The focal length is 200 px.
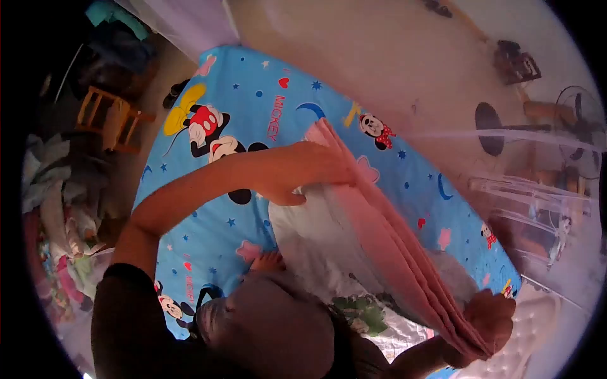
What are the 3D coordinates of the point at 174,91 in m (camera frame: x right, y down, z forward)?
(-0.783, -0.567, 0.724)

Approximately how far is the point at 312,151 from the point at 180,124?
40.3cm

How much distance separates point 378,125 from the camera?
481 millimetres

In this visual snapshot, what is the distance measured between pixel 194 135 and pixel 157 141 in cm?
13.5

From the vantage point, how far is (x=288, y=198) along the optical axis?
253mm

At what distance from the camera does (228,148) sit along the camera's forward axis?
0.429 meters

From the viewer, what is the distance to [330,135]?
33.9 cm

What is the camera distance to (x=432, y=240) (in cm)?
53.2

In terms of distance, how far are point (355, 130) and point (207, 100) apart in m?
0.404

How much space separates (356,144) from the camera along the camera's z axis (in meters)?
0.496

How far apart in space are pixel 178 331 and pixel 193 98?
85.6cm

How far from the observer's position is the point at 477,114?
1015mm

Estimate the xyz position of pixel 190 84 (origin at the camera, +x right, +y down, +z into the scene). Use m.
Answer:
(-0.361, -0.313, 0.390)

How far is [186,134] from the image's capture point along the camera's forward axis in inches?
16.04

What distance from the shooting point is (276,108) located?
1.489ft

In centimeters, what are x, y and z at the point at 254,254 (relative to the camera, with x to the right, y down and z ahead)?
(-17.7, 16.1, 49.7)

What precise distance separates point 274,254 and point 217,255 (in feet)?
0.546
